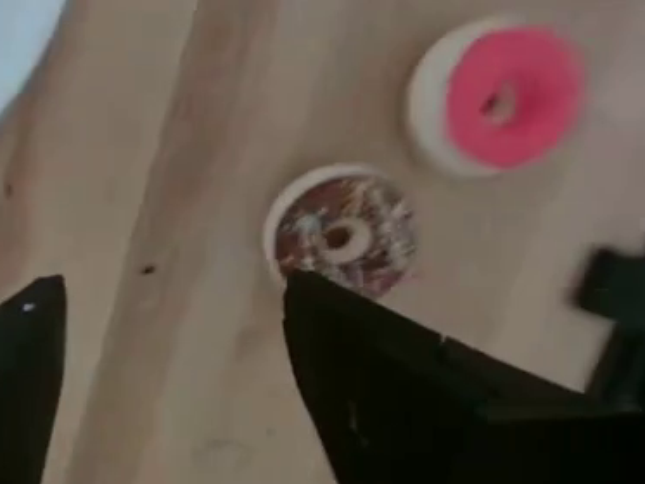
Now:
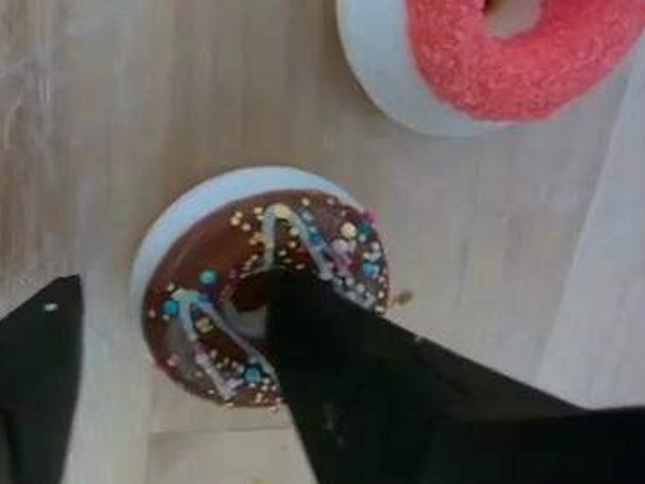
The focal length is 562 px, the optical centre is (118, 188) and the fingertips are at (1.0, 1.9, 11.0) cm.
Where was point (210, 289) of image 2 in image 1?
[322, 218]
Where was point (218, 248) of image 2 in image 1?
[330, 197]
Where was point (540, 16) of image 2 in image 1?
[513, 117]
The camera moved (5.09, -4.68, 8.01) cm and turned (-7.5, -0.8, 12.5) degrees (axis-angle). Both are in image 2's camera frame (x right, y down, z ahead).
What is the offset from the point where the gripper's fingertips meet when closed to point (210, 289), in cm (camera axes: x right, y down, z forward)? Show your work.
Same point in image 1: (322, 218)
Lens distortion: small
Corrected for the turn = (322, 218) rotated by (7.5, 0.8, -12.5) degrees = (326, 99)
Disparity in y = 99 - 289 = -190 px
Pixels from centre = 99 - 188 = -89 px
Depth = (focal length * move down - pixels from centre * move ahead) / disparity = (562 * (-4.68) - (-89) * 8.01) / (-190) = (-2630.16 - (-712.89)) / (-190) = -1917.27 / (-190) = 10.1 cm
Right of the camera = (x - centre x) * depth / focal length = (210 - 118) * 10.1 / 562 = 1.7 cm
Down from the camera = (y - centre y) * depth / focal length = (289 - 188) * 10.1 / 562 = 1.8 cm
Offset = (right, down, depth) - fingertips = (1.7, 1.8, 10.1) - (1.0, 1.9, 11.0) = (0.7, -0.1, -0.9) cm
Between the fingers? yes
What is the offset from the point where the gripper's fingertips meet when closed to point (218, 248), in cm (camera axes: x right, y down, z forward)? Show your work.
Same point in image 1: (330, 197)
Lens distortion: small
Corrected for the turn = (330, 197) rotated by (7.5, 0.8, -12.5) degrees = (330, 76)
Disparity in y = 76 - 248 = -172 px
Pixels from centre = 76 - 188 = -112 px
Depth = (focal length * move down - pixels from centre * move ahead) / disparity = (562 * (-4.68) - (-112) * 8.01) / (-172) = (-2630.16 - (-897.12)) / (-172) = -1733.04 / (-172) = 10.1 cm
Right of the camera = (x - centre x) * depth / focal length = (218 - 118) * 10.1 / 562 = 1.8 cm
Down from the camera = (y - centre y) * depth / focal length = (248 - 188) * 10.1 / 562 = 1.1 cm
Offset = (right, down, depth) - fingertips = (1.8, 1.1, 10.1) - (1.0, 1.9, 11.0) = (0.8, -0.8, -0.9) cm
Between the fingers? maybe
